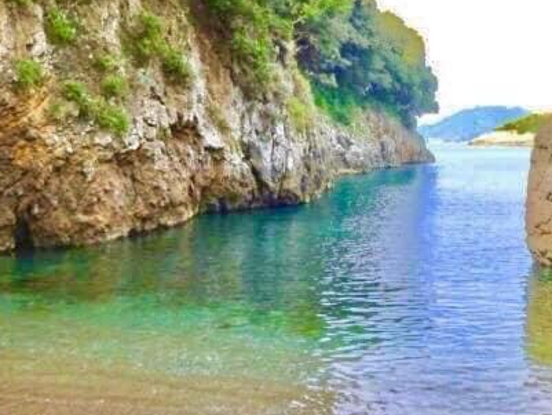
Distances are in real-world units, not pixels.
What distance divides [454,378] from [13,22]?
15536 mm

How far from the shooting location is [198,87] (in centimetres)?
2889

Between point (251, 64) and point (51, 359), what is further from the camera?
point (251, 64)

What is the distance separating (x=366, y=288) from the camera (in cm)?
1721

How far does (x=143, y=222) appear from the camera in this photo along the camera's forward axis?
25925mm

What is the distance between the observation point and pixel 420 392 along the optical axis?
1041 cm

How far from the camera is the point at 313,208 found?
116ft

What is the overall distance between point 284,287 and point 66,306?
16.0ft

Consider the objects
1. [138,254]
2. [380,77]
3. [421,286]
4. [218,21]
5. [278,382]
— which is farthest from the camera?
[380,77]

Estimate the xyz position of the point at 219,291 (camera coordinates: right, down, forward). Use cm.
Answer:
(-126, 189, 1700)

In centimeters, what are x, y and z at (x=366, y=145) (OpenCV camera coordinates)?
(874, -595, 7110)

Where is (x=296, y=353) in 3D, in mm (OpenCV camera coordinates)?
(340, 2345, 12076)

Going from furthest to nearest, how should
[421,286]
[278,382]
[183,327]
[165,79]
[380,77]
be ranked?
[380,77]
[165,79]
[421,286]
[183,327]
[278,382]

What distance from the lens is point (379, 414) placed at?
9623 millimetres

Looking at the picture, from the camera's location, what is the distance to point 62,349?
12.3 meters

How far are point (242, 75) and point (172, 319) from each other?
2089cm

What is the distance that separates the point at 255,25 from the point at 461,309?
21.7m

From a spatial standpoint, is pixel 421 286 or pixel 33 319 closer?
pixel 33 319

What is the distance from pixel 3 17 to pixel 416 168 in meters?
59.5

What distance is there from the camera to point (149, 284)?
17.6 meters

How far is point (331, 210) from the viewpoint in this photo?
114 feet

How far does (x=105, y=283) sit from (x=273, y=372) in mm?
7638
